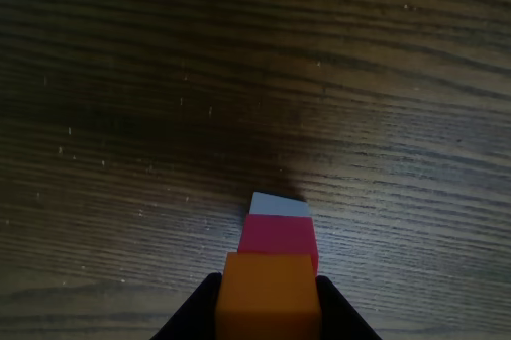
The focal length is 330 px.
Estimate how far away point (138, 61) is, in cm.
13.8
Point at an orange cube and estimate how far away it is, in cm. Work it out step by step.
Position in the image: (267, 315)
Opposite edges: (217, 304), (318, 304)
Span in the image = 318 - 217 = 101 px
Real span: about 2.5 cm
Distance from the camera = focal length * real span / span in the image = 330 * 2.5 / 101 = 8.2 cm
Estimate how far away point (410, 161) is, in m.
0.145
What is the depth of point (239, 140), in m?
0.146
